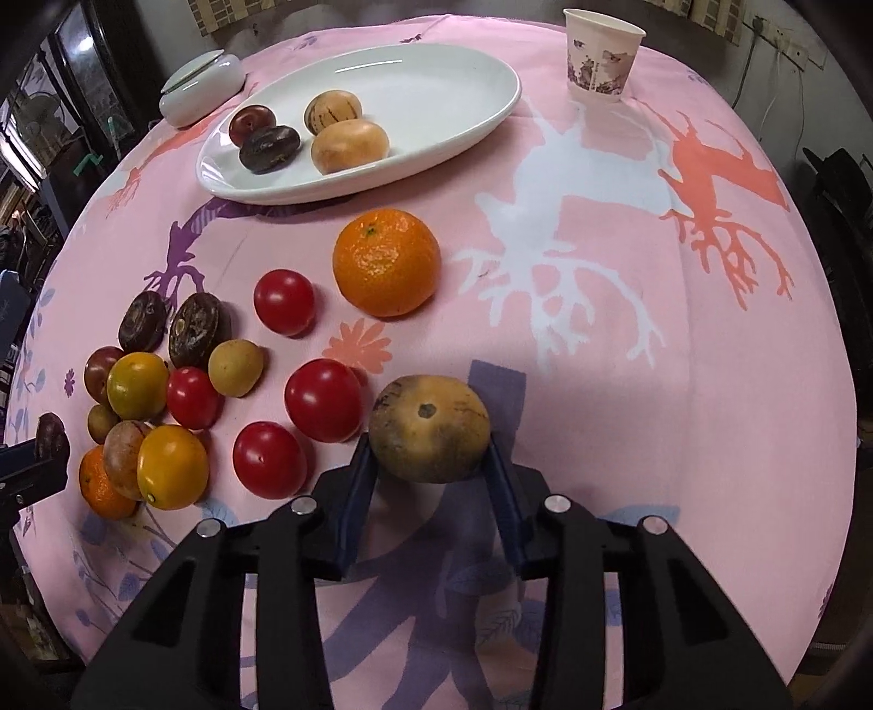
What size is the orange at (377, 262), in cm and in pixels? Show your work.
Actual size ~ 4.5 cm
Edges: (333, 262), (440, 262)
Size in the image = 440 - 333 = 107 px
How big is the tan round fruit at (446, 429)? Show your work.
Actual size ~ 4.0 cm
Edges: (369, 429), (490, 429)
Size in the image = 490 - 369 = 121 px
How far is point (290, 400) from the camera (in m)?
0.118
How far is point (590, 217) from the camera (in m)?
0.158
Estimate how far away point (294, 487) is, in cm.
11.6
